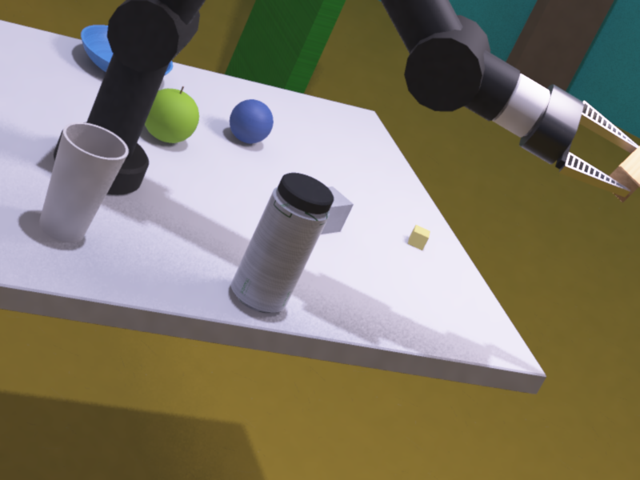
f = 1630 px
Question: depth of the block at pixel (x=418, y=237)
Roughly is fine. Don't use digits.
Answer: Seven feet

Question: Check if the jar at pixel (x=282, y=242) is closer to camera than the ball at pixel (x=251, y=121). Return a boolean.
Answer: True

Question: How far away does point (x=234, y=113) sit from the point where this was shot? Roughly is fine. Don't use digits.
Answer: Seven feet

Question: Can you tell how far the cup at pixel (x=80, y=179) is from the camera? Roughly is fine. Don't use digits.
Answer: Five feet

